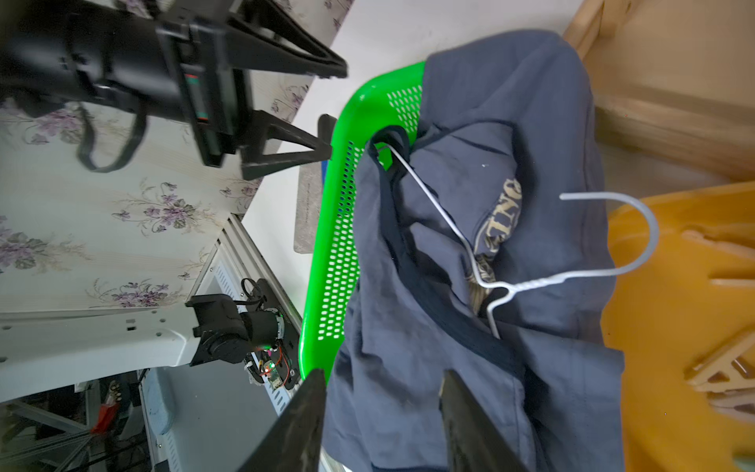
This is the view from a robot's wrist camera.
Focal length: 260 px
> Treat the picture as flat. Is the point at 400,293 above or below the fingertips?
above
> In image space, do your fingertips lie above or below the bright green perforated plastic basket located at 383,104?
below
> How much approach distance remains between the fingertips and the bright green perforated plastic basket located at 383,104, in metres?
0.318 metres
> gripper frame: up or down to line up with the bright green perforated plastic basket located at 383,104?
up
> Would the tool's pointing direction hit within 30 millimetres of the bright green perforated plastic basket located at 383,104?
no
